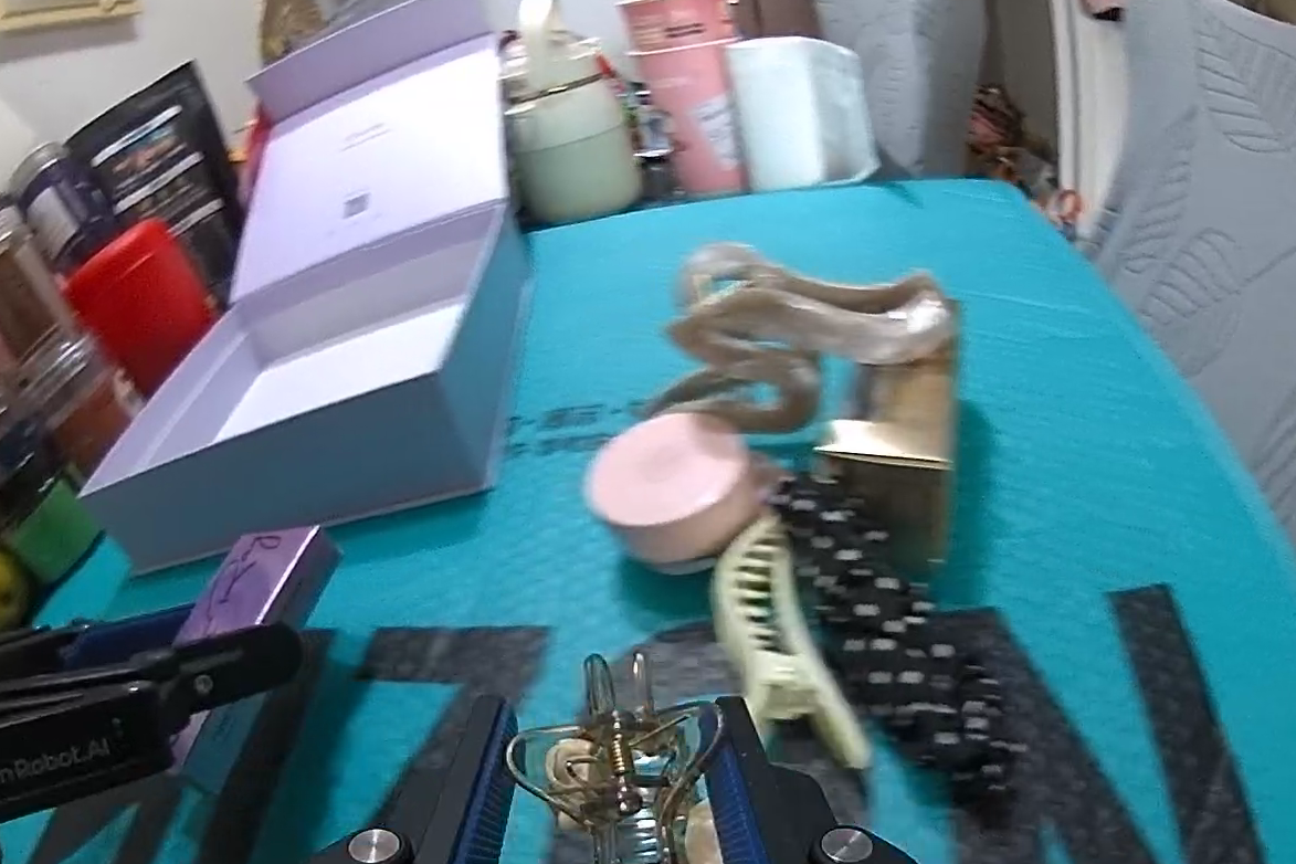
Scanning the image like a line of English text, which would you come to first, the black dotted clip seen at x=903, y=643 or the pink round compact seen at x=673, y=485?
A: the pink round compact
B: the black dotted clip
A
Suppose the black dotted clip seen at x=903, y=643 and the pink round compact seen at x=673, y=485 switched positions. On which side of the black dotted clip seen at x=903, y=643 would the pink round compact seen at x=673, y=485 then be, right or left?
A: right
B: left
A
